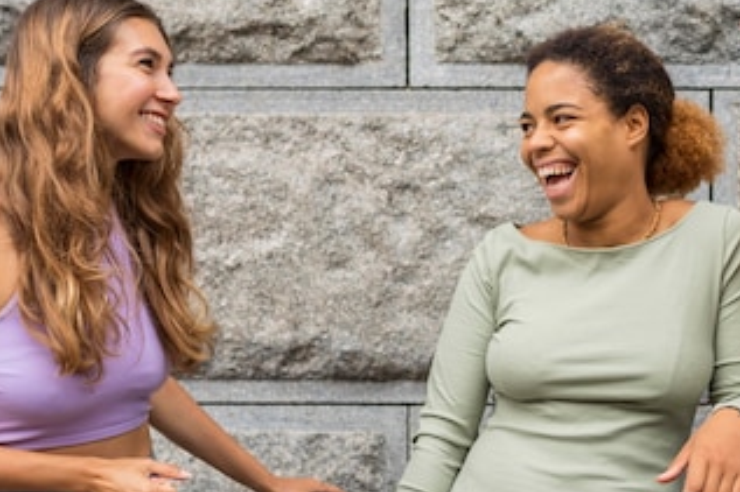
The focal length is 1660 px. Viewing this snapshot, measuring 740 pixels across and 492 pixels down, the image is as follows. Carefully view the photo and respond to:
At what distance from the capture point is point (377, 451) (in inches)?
138

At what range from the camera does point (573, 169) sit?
9.01ft

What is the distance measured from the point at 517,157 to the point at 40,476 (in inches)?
56.7

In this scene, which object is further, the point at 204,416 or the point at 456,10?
the point at 456,10

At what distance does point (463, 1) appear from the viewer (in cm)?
352

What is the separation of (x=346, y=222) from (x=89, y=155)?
3.47 ft

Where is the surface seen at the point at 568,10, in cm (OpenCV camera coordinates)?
(41, -49, 348)

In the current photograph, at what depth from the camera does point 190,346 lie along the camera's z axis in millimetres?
2642

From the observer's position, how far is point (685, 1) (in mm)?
3455

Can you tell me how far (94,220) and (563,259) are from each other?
0.79m

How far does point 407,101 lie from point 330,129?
6.9 inches

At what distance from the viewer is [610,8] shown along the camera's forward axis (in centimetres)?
347

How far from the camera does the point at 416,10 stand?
3.55 m

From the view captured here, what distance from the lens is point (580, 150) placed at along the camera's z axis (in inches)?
107

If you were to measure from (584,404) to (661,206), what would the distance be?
39 centimetres

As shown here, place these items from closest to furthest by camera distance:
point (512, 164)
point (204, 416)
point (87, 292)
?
point (87, 292) → point (204, 416) → point (512, 164)

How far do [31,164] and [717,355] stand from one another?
1.15 metres

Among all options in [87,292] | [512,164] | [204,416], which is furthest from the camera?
[512,164]

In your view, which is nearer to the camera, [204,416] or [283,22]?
[204,416]

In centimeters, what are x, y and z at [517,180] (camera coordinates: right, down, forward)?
(31, -14, 349)

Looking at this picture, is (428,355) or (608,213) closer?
(608,213)

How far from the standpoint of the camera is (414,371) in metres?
3.52

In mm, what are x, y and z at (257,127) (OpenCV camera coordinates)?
(-234, -249, 3538)
